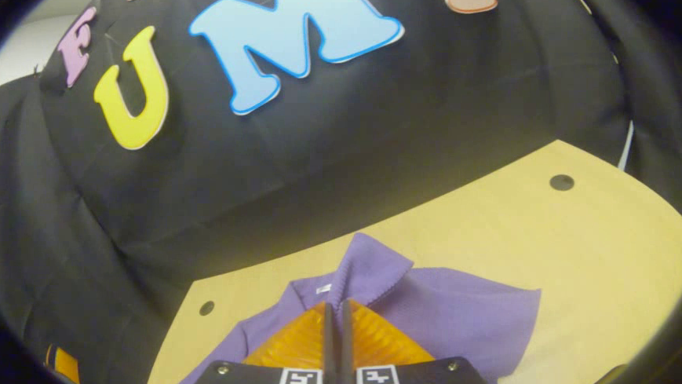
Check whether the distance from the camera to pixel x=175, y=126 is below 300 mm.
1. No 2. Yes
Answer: 1.
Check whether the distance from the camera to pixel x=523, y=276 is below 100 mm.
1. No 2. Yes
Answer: 1.
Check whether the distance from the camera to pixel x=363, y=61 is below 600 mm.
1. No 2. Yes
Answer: 2.
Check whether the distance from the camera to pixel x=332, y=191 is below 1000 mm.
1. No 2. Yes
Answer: 2.
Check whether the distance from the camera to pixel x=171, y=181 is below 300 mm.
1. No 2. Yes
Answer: 1.
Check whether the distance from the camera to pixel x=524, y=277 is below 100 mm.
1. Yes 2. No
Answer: 2.
